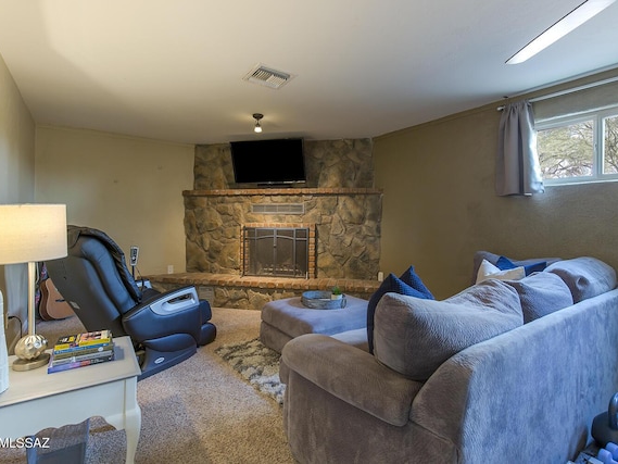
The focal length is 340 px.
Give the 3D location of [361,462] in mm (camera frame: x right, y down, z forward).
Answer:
(193, 855, 1258)

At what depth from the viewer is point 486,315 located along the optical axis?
129cm

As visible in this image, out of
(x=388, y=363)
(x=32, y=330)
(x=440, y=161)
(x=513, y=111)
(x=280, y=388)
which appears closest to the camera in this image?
(x=388, y=363)

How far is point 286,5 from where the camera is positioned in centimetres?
173

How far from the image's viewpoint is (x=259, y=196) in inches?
186

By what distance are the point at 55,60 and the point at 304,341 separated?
253 cm

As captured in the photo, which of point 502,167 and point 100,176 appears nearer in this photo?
point 502,167

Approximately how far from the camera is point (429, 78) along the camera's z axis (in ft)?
8.74

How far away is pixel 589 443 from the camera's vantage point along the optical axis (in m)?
1.75

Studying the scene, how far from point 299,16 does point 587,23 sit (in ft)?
5.37

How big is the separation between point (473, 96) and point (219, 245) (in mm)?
3576

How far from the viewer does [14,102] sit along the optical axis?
267cm

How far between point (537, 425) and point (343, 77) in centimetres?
241

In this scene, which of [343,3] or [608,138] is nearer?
[343,3]

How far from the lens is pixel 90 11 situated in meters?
1.74

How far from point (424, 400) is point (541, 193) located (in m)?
2.66

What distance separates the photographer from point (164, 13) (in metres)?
1.78

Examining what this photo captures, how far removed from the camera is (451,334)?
45.1 inches

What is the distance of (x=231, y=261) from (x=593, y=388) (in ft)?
13.1

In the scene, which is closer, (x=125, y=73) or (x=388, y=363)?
(x=388, y=363)

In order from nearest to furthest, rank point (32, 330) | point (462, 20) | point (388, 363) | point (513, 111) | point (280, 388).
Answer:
point (388, 363) < point (32, 330) < point (462, 20) < point (280, 388) < point (513, 111)

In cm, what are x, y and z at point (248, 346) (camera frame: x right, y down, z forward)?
(-55, 104, 305)

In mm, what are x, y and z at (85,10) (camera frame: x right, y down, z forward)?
(-1174, -1161, 1734)
